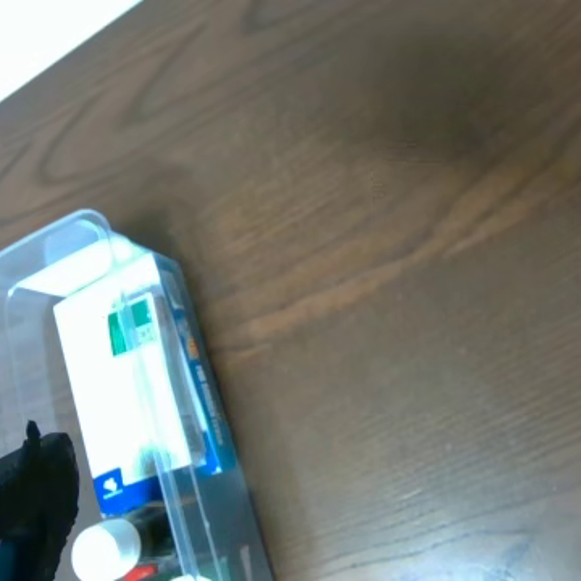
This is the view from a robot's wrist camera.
<question>Along the tool's pointing axis, how far past the tip is the container located at (75, 260) (cm)? Tell me briefly.</question>
<answer>Estimated 27.6 cm.</answer>
<question>Relative to my gripper, is the container located at (75, 260) on the left or the right? Tell me briefly.</question>
<answer>Left, no doubt.</answer>
